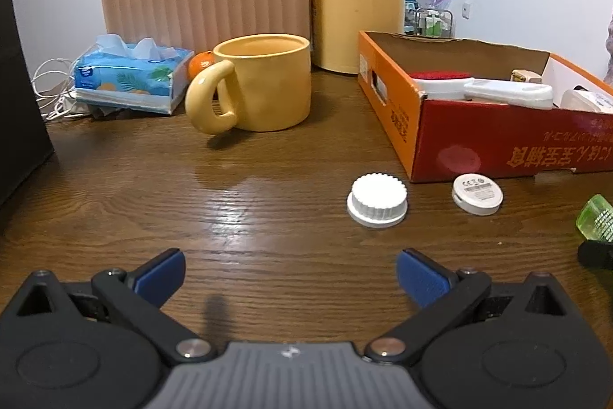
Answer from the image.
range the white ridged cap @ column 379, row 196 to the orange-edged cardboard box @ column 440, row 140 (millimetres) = 64
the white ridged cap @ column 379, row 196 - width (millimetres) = 40
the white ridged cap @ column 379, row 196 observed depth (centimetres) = 21.4
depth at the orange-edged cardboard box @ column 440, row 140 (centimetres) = 22.4
